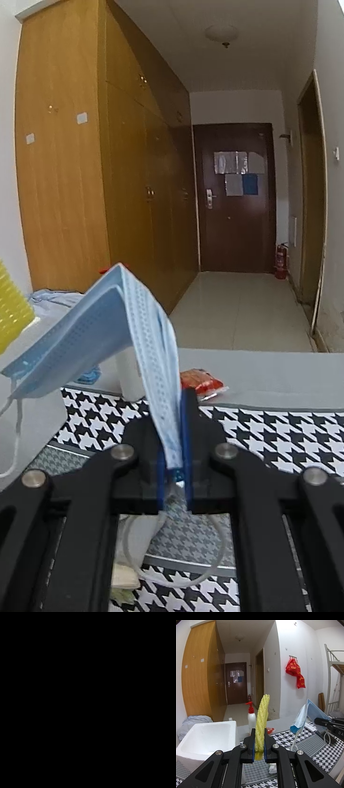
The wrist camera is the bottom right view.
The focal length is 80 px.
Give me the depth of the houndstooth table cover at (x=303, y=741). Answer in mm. Maybe 346 millimeters.
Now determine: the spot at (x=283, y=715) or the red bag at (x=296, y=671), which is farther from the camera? I think the spot at (x=283, y=715).
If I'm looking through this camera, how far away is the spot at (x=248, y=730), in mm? 479 millimeters.
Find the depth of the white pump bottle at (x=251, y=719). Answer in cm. That's 36.0 centimeters.
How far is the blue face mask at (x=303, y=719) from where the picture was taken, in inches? Approximately 6.0 inches.
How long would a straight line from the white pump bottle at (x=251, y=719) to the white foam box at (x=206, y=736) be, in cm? About 21.4 centimeters.
